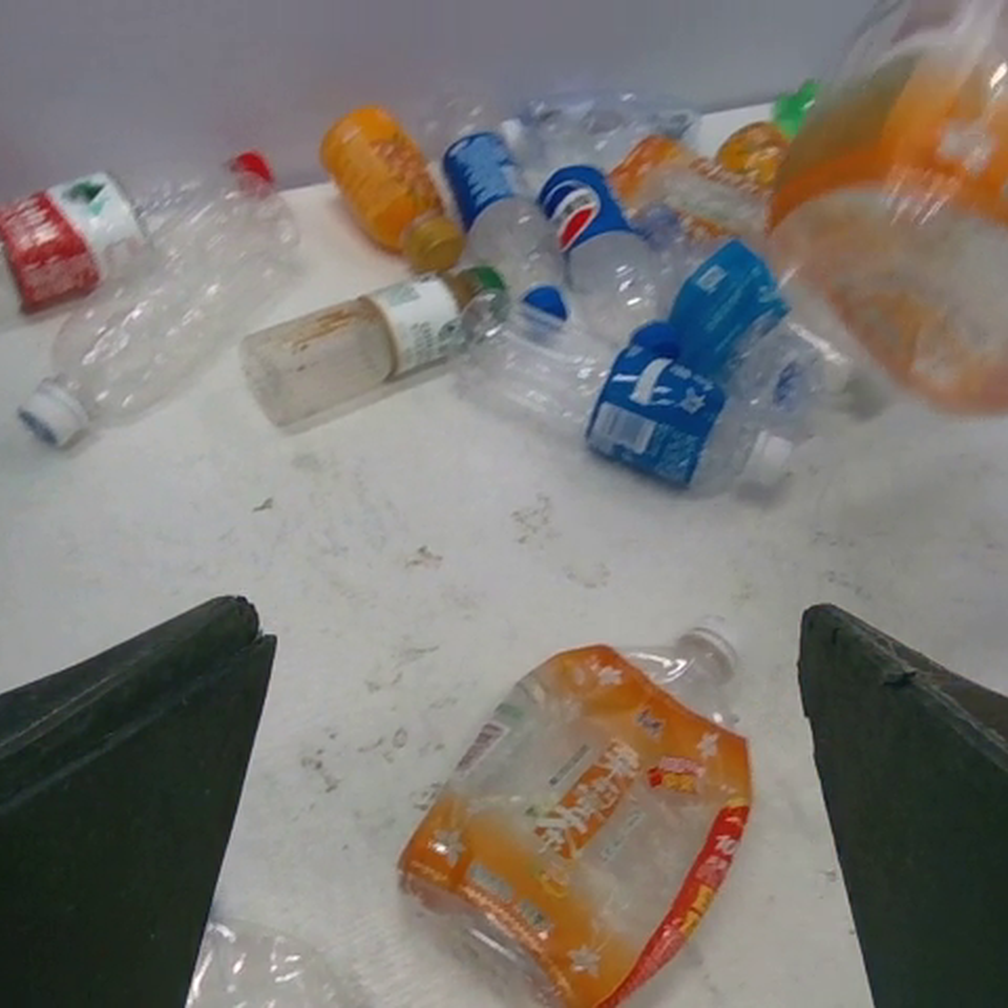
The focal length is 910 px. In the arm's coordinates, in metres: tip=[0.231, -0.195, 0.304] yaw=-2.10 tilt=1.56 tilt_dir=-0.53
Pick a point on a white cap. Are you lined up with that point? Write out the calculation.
White cap: at (53, 414)
Spot straight below the gripper: (442, 992)
Gap right in the image ≈ -0.237 m
Gap up in the image ≈ 0.268 m
Image right, in the arm's axes = (cos(yaw), sin(yaw)) = (cos(-2.10), sin(-2.10)) = (-0.505, -0.863)
Image up, in the arm's axes = (-sin(yaw), cos(yaw)) = (0.863, -0.505)
Move = gap right × image right + gap up × image up = -0.237 × (-0.505, -0.863) + 0.268 × (0.863, -0.505) = (0.351, 0.069) m
New position = tip + move = (0.231, -0.195) + (0.351, 0.069) = (0.582, -0.126) m
Length of the move = √(0.351² + 0.069²) = 0.358 m
Lined up (within 0.02 m)? 0.358 ≥ 0.02, so no
